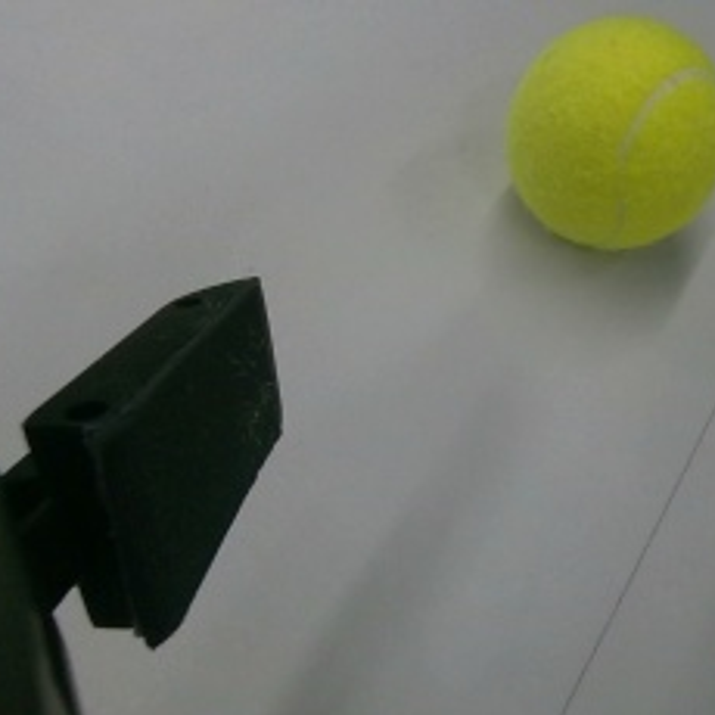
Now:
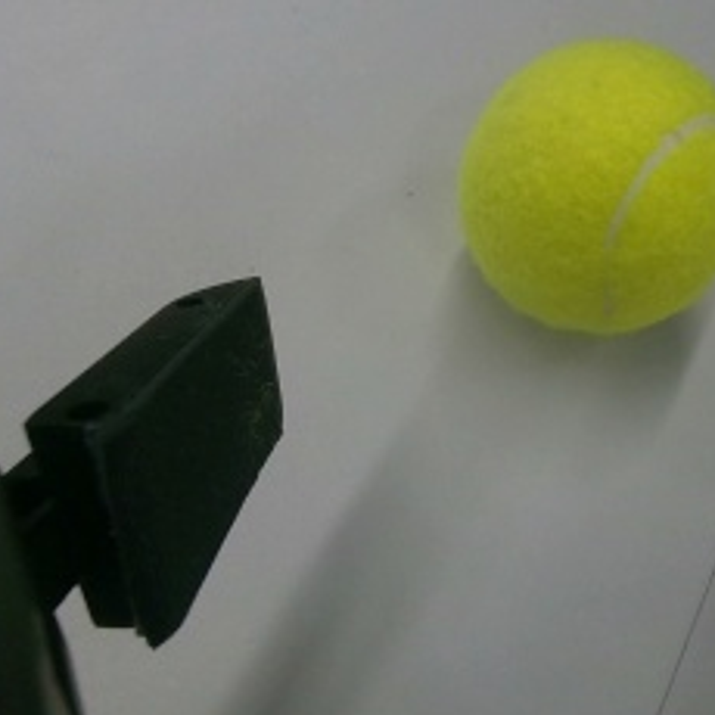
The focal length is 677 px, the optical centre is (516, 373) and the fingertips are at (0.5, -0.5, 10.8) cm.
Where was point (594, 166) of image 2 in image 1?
[610, 99]
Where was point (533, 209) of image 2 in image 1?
[564, 134]
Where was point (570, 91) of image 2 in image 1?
[594, 48]
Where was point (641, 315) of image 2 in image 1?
[647, 226]
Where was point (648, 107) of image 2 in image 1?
[651, 58]
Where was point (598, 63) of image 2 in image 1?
[616, 29]
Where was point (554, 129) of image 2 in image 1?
[582, 74]
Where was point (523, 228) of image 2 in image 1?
[556, 149]
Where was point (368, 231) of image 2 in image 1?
[427, 175]
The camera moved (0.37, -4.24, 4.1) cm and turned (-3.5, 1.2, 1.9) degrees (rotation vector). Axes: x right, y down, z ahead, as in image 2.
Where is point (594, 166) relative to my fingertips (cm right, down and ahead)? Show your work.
Same point in image 1: (610, 99)
Lens distortion: small
Corrected for the turn = (610, 99) rotated by (3.5, -1.2, -1.9) degrees = (588, 48)
Shift in y = 48 - 166 = -118 px
Pixels from centre = 48 - 373 = -325 px
Depth = (focal length * move down - pixels from centre * move ahead) / shift = (677 * (-4.24) - (-325) * 4.1) / (-118) = (-2870.48 - (-1332.5)) / (-118) = -1537.98 / (-118) = 13.0 cm
Right of the camera = (x - centre x) * depth / focal length = (594 - 516) * 13.0 / 677 = 1.5 cm
Down from the camera = (y - centre y) * depth / focal length = (166 - 373) * 13.0 / 677 = -4.0 cm
From the fingertips = (right, down, depth) - fingertips = (1.5, -4.0, 13.0) - (0.5, -0.5, 10.8) = (1.0, -3.5, 2.2) cm
Between the fingers? no
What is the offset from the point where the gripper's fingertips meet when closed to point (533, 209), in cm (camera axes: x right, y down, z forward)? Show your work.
Same point in image 1: (564, 134)
Lens distortion: small
Corrected for the turn = (564, 134) rotated by (3.5, -1.2, -1.9) degrees = (542, 85)
Shift in y = 85 - 209 = -124 px
Pixels from centre = 85 - 373 = -288 px
Depth = (focal length * move down - pixels from centre * move ahead) / shift = (677 * (-4.24) - (-288) * 4.1) / (-124) = (-2870.48 - (-1180.8)) / (-124) = -1689.68 / (-124) = 13.6 cm
Right of the camera = (x - centre x) * depth / focal length = (533 - 516) * 13.6 / 677 = 0.3 cm
Down from the camera = (y - centre y) * depth / focal length = (209 - 373) * 13.6 / 677 = -3.3 cm
From the fingertips = (right, down, depth) - fingertips = (0.3, -3.3, 13.6) - (0.5, -0.5, 10.8) = (-0.2, -2.8, 2.8) cm
Between the fingers? no
